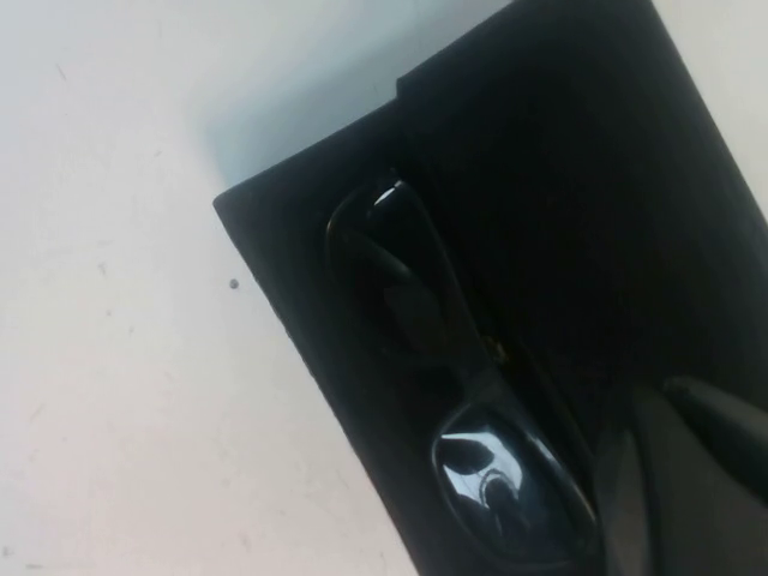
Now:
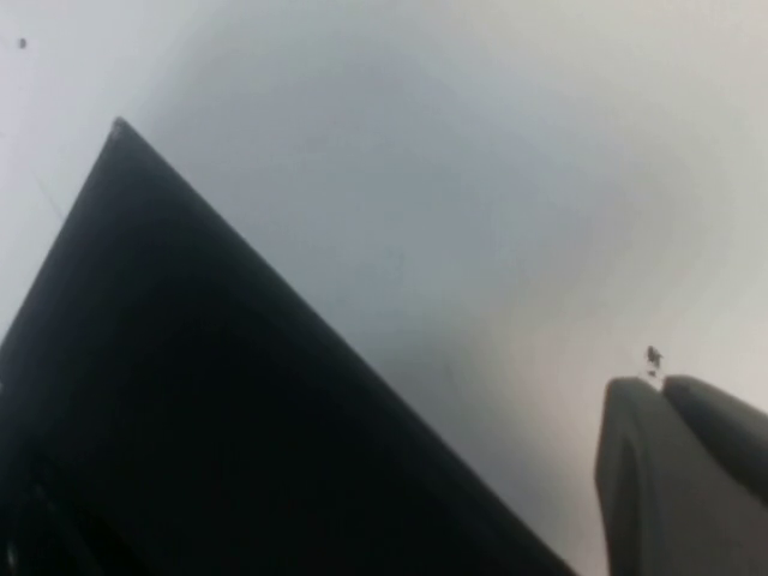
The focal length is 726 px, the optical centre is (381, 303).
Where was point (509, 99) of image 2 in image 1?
out of view
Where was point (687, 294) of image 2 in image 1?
out of view
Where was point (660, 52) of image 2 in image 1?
out of view
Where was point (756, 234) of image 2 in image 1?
out of view
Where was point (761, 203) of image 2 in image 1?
out of view
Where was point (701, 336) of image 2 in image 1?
out of view
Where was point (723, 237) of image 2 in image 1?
out of view
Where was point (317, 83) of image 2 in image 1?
out of view
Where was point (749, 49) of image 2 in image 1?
out of view
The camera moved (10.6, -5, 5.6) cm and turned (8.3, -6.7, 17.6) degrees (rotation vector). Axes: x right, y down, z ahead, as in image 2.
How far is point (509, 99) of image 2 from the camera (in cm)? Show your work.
Match in image 1: out of view, so can't triangulate
Depth by eye ≈ 18.9 cm
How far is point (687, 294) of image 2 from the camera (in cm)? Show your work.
Match in image 1: out of view, so can't triangulate
Depth by eye ≈ 17.7 cm
